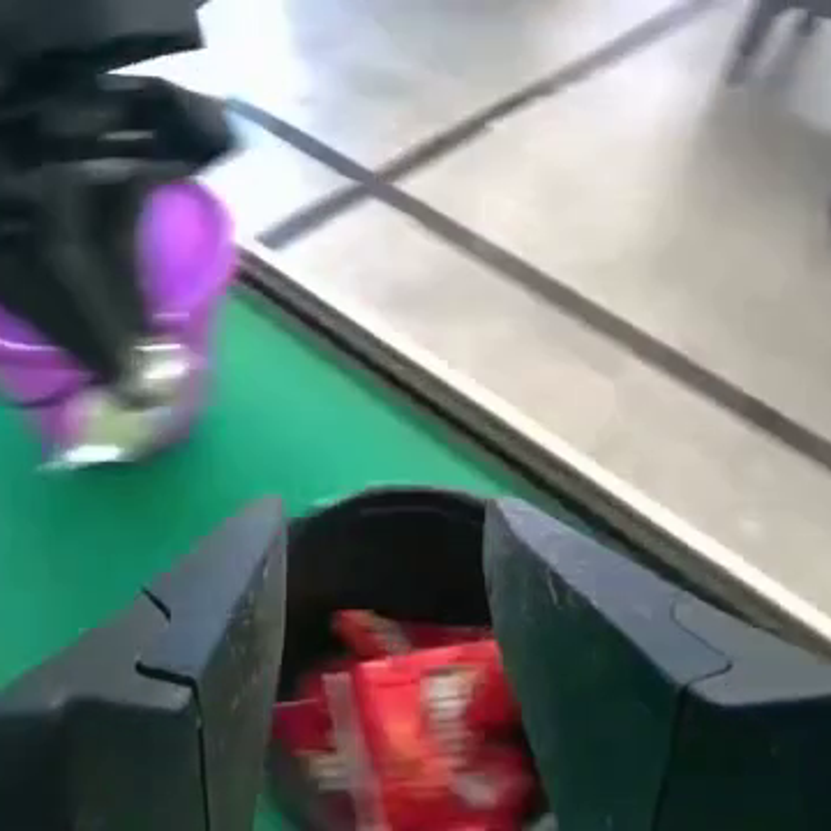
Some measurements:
How far do the arm's fingertips sit from the black cup near (395, 543)?
Around 24.6 cm, I'd say.
